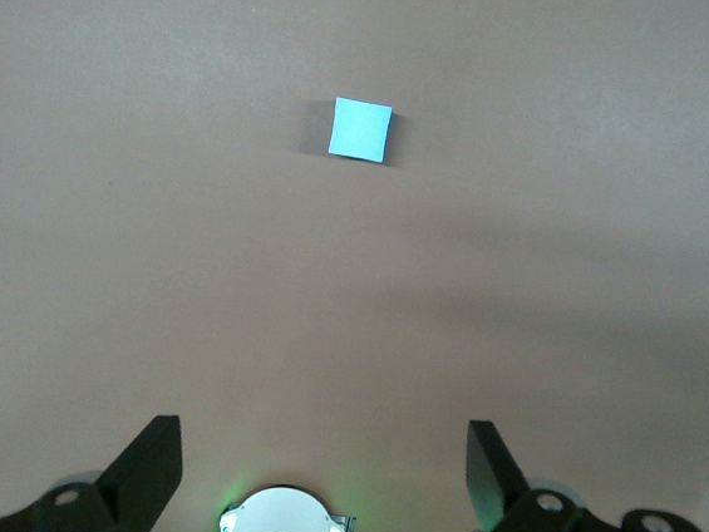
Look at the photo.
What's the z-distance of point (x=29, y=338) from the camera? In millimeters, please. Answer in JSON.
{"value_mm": 650}
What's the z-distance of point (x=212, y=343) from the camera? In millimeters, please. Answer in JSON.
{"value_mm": 652}
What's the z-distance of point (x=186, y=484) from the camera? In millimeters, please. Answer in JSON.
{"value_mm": 706}
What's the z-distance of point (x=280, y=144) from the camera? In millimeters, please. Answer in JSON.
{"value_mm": 589}
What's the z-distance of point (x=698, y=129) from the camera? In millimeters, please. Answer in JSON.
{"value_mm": 583}
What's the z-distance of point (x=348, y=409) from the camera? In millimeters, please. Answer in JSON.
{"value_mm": 676}
